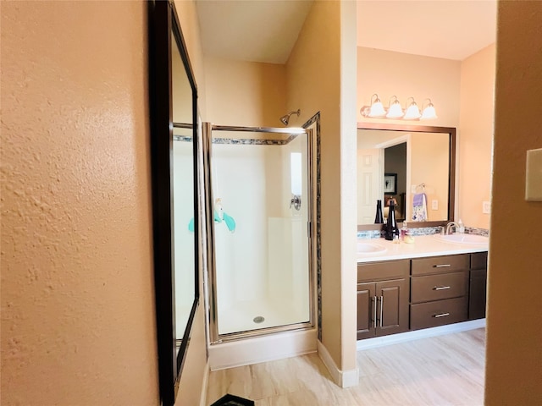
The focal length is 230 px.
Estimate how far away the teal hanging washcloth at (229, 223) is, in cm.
249.8
